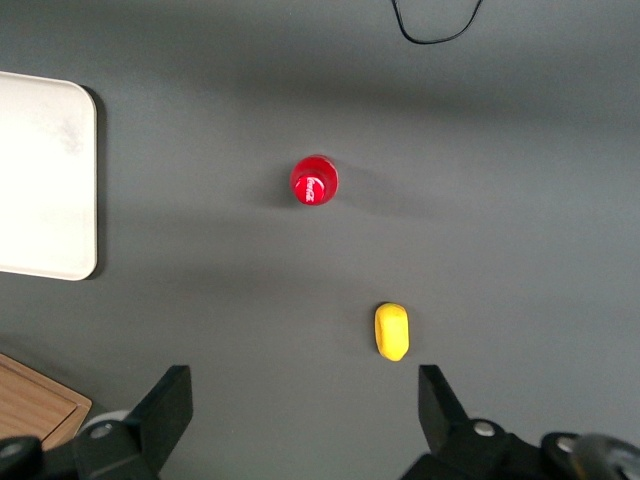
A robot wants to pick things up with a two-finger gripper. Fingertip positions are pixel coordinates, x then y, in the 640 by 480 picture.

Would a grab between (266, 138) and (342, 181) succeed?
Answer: No

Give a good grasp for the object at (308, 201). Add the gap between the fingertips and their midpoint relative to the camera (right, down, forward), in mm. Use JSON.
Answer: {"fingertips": [[286, 166], [340, 194]], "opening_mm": 56, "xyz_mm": [-10, -57, 363]}

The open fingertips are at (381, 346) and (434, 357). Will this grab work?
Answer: No

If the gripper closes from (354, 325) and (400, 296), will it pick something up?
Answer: No

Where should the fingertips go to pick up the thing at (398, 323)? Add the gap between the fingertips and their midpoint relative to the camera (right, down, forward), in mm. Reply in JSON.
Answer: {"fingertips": [[367, 328], [412, 326]], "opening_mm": 63, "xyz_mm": [93, 124, 548]}

